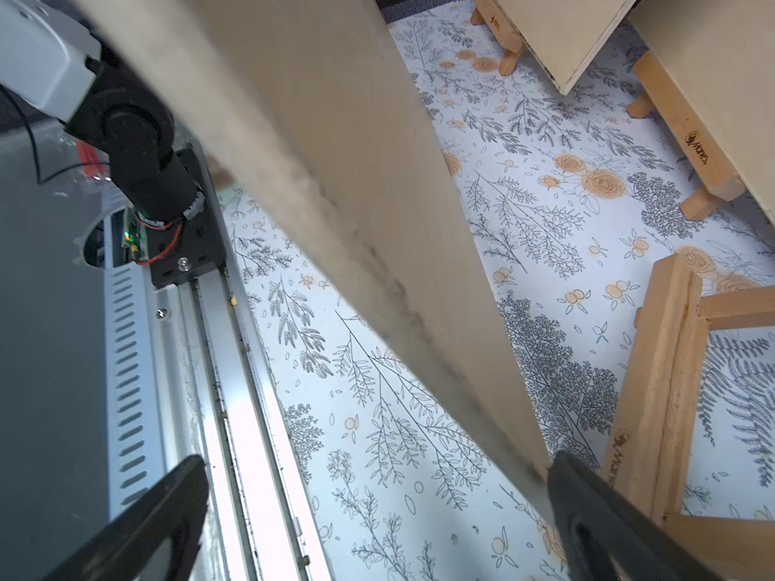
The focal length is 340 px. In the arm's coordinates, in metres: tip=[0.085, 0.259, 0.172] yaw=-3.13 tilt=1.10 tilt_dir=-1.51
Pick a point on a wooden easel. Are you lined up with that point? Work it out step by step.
Wooden easel: pixel (750, 550)
Going straight down, the gripper lands at: (398, 516)
Offset right in the image ~ 0.153 m
Offset up in the image ~ -0.015 m
Image right, in the arm's axes = (cos(yaw), sin(yaw)) = (cos(-3.13), sin(-3.13)) = (-1.000, -0.012)
Image up, in the arm's axes = (-sin(yaw), cos(yaw)) = (0.012, -1.000)
Move = offset right * image right + offset up * image up = 0.153 * (-1.000, -0.012) + (-0.015) * (0.012, -1.000) = (-0.153, 0.013) m
Target = tip + move = (0.085, 0.259) + (-0.153, 0.013) = (-0.068, 0.272) m
Distance to move = sqrt((-0.153)**2 + 0.013**2) = 0.154 m
Lined up (within 0.02 m)? 0.154 >= 0.02, so no
